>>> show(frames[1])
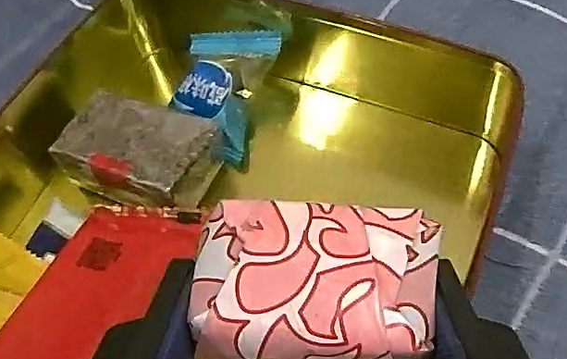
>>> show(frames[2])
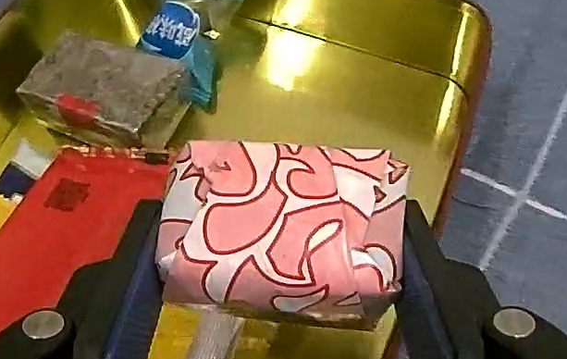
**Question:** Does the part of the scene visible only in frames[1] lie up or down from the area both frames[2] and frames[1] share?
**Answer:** up

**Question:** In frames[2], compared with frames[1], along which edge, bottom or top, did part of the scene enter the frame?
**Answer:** bottom

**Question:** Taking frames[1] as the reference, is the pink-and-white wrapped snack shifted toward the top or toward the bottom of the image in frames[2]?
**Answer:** toward the top

